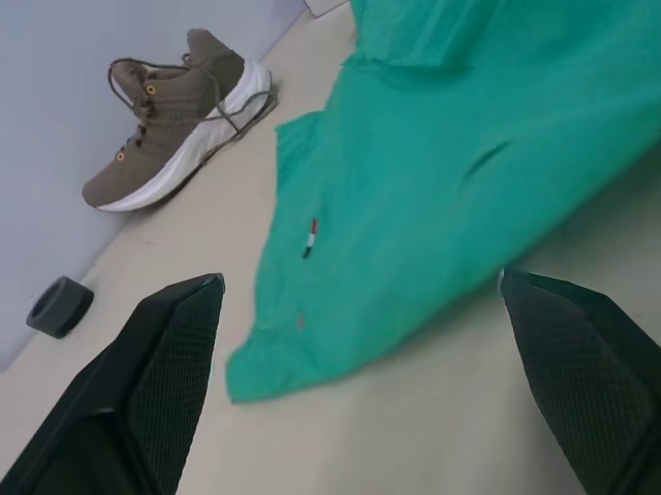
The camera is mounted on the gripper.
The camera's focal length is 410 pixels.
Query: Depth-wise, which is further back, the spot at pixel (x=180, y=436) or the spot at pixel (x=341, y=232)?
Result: spot at pixel (x=341, y=232)
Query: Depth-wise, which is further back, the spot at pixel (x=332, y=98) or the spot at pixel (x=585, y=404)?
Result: spot at pixel (x=332, y=98)
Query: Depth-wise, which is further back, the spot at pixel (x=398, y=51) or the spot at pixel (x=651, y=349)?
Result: spot at pixel (x=398, y=51)
